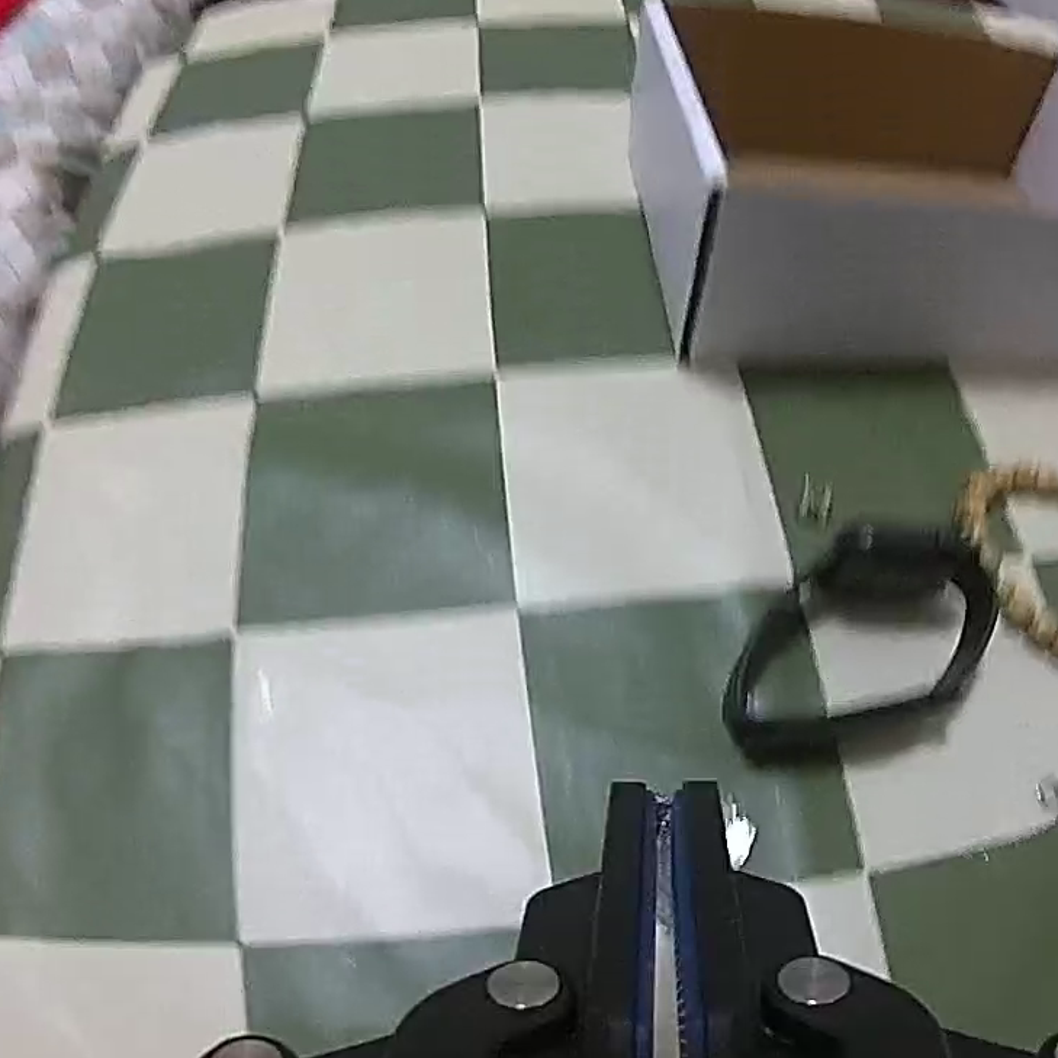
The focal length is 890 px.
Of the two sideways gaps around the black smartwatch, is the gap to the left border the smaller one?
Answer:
no
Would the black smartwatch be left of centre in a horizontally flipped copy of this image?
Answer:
yes
